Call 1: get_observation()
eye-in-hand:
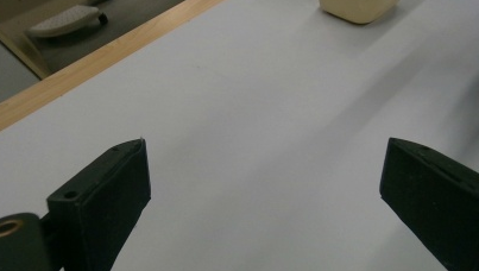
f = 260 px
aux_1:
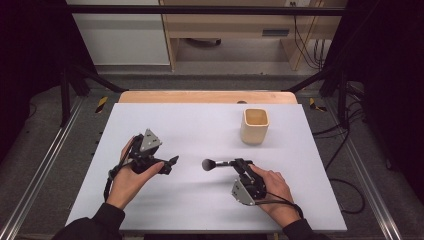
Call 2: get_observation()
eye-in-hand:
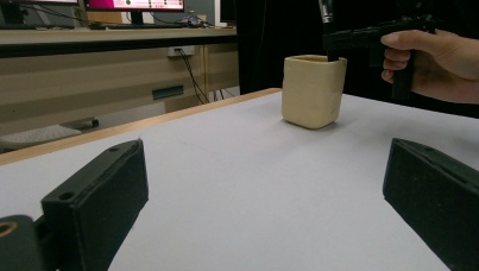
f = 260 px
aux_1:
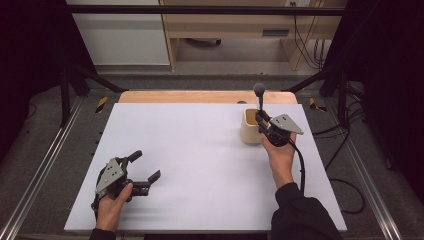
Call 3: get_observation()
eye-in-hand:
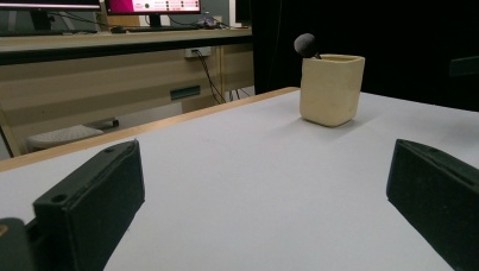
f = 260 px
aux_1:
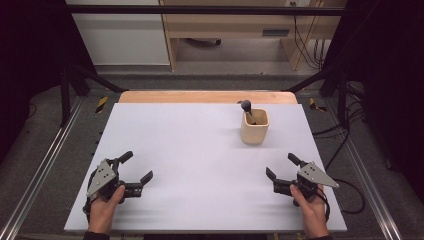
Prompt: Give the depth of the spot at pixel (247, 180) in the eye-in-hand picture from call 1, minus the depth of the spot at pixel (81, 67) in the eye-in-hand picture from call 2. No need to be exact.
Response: -1013 millimetres

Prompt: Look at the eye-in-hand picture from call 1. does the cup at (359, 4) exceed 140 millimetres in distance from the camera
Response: yep

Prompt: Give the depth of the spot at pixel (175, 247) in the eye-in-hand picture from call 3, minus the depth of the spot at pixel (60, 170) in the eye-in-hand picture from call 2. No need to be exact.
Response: -97 millimetres

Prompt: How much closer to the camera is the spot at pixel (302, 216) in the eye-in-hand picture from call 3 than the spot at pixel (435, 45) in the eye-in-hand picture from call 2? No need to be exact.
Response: 77 millimetres

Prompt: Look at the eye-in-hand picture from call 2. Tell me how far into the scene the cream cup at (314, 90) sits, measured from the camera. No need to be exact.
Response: 398 millimetres

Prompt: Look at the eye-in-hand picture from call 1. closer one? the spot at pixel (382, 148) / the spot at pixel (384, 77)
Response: the spot at pixel (382, 148)

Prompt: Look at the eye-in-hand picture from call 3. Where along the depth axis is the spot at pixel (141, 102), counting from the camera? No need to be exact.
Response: 1487 millimetres

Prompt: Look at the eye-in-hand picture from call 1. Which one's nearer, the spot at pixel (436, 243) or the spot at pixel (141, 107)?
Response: the spot at pixel (436, 243)

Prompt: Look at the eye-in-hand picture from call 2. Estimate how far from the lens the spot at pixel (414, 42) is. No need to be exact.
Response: 324 millimetres

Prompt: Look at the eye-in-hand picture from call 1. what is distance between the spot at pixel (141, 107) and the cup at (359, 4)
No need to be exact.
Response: 277 millimetres

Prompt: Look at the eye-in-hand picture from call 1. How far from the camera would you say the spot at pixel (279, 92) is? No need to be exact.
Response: 277 millimetres

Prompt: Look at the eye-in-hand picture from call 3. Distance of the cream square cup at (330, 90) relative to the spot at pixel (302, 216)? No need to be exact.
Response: 239 millimetres

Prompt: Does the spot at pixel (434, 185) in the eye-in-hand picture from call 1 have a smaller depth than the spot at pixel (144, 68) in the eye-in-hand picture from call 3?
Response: yep

